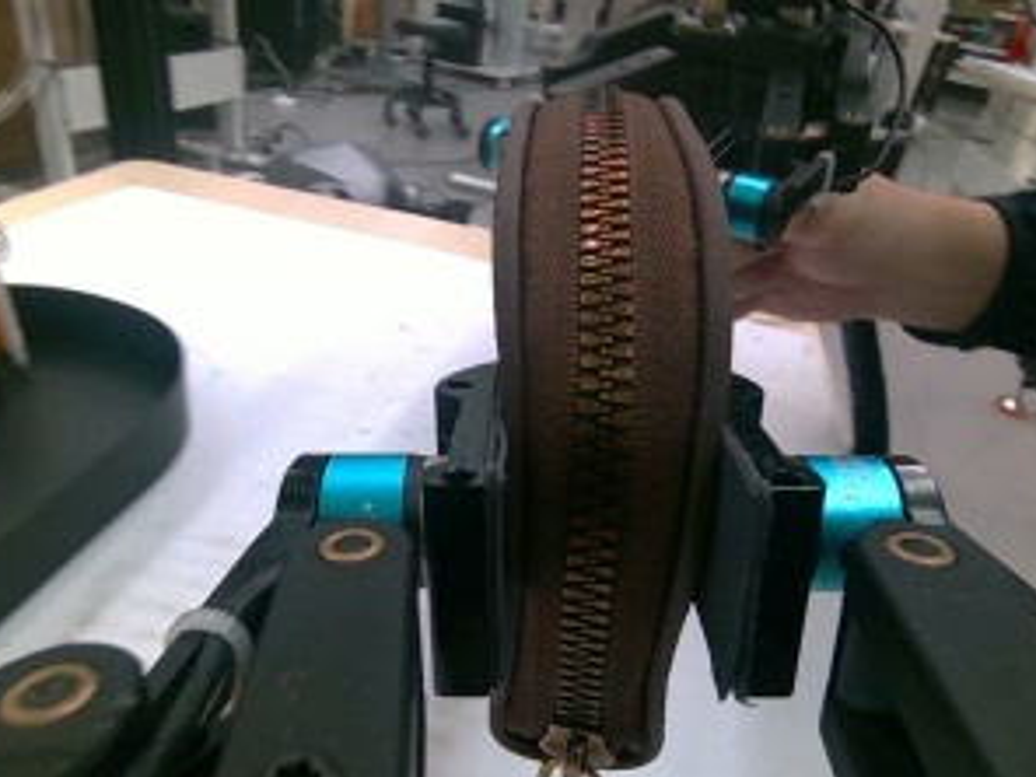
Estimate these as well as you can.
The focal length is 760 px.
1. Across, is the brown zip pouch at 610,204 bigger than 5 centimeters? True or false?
False.
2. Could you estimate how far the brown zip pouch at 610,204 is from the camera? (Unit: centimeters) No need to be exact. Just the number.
8
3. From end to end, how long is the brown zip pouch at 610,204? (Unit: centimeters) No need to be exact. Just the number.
8
